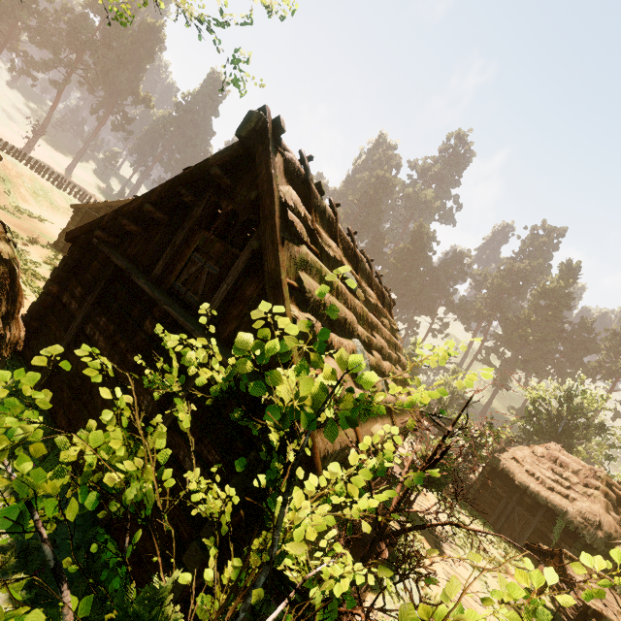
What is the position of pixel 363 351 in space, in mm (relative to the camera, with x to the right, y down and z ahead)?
(1255, 978, 7367)

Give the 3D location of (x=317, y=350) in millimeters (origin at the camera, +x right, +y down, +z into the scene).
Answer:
(49, 272, 2100)

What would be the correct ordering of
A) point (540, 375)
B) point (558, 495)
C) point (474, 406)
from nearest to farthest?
1. point (558, 495)
2. point (540, 375)
3. point (474, 406)

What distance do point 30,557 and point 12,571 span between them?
0.25m

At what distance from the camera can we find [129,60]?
62500mm

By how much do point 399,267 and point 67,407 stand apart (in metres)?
57.8

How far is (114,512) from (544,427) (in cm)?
3802

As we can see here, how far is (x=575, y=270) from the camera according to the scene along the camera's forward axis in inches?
2179

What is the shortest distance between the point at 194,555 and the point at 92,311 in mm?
5759

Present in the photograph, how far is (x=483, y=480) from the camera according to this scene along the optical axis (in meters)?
20.8

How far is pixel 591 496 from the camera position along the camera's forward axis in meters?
16.7

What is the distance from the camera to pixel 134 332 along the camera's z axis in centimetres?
653

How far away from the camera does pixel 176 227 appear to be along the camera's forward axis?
745 centimetres

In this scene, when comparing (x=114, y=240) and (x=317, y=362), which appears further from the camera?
(x=114, y=240)

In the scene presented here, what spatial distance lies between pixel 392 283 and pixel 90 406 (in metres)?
58.4

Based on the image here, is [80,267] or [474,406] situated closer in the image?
[80,267]

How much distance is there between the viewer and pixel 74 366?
23.3ft

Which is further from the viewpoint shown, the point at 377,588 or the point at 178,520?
the point at 377,588

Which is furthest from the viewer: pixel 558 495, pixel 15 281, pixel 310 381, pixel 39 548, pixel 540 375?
pixel 540 375

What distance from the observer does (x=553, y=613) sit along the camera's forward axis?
10805 mm

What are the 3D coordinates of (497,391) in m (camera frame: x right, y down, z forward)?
(34.46, 14.95, 57.28)

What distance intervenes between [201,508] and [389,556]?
29.8 ft

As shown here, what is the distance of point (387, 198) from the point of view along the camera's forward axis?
261 feet
